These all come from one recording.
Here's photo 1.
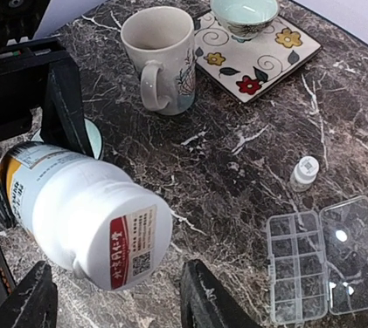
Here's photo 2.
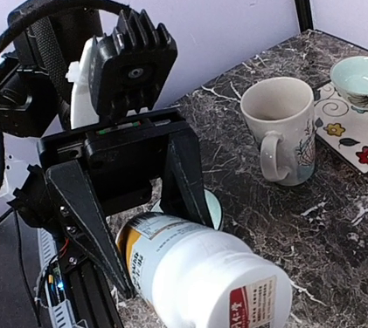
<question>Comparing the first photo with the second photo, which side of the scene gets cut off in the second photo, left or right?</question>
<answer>right</answer>
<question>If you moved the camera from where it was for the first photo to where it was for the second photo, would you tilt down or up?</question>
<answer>up</answer>
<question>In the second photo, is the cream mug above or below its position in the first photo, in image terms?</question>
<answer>below</answer>
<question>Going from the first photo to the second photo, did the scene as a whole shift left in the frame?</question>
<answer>no</answer>
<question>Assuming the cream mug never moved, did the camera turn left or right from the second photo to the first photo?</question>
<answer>right</answer>
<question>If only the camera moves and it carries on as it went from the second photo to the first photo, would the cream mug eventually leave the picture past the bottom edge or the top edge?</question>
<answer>the top edge</answer>
